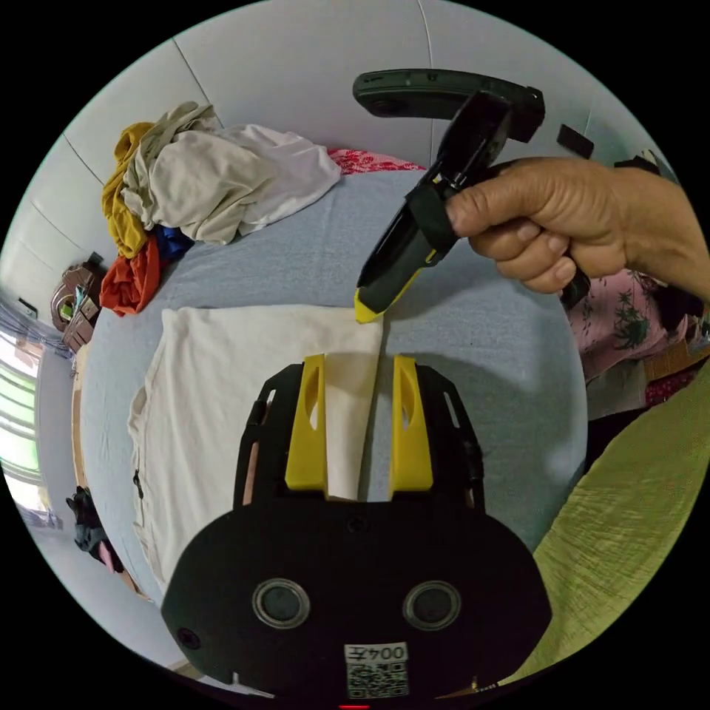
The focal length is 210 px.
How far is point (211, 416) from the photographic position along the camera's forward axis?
0.243 meters

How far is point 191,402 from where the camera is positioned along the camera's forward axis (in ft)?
0.828

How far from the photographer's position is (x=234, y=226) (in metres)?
0.321

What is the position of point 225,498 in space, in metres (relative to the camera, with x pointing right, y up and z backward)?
(-0.179, -0.184, -0.210)

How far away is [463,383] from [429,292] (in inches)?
4.82

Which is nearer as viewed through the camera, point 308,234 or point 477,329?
point 477,329

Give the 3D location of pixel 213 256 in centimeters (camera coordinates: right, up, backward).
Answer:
(-31.5, 23.1, -35.5)

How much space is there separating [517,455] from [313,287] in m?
0.342

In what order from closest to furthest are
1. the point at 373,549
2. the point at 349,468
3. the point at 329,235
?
1. the point at 373,549
2. the point at 349,468
3. the point at 329,235

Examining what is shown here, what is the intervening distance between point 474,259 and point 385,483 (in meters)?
0.318

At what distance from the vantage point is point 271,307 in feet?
0.808

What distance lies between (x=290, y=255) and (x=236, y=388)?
22.6 centimetres

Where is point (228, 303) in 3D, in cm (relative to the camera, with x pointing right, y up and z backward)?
(-21.8, 9.9, -30.5)

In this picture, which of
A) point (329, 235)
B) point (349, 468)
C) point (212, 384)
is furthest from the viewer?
point (329, 235)

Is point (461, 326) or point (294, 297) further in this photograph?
point (294, 297)

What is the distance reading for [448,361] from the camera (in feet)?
0.745

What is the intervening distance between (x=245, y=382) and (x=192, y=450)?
0.147m

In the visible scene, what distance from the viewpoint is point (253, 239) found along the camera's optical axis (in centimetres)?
34.2

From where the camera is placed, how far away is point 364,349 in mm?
231

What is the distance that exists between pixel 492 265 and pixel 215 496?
1.690 feet

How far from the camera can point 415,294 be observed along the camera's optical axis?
10.03 inches

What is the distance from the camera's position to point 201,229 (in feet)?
0.975

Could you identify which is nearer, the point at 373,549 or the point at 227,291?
the point at 373,549
